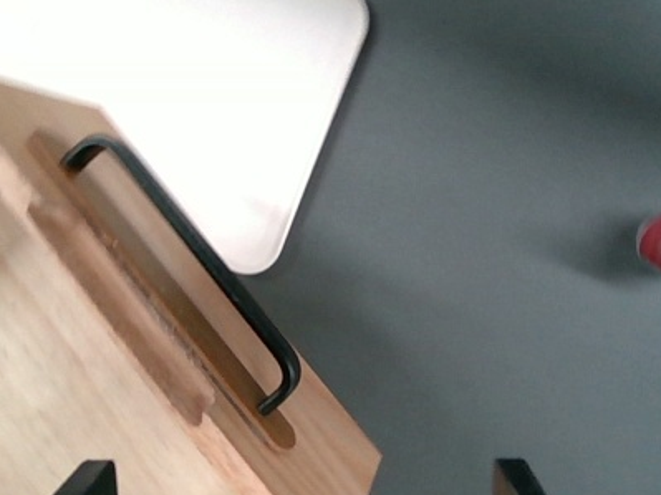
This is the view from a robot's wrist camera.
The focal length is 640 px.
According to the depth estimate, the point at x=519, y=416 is fifty-six centimetres from the camera.
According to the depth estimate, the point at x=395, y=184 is fifty-six centimetres from the camera.
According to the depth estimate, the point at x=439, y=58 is fifty-five centimetres from the camera.
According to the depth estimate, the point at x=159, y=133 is sixty centimetres from the camera.
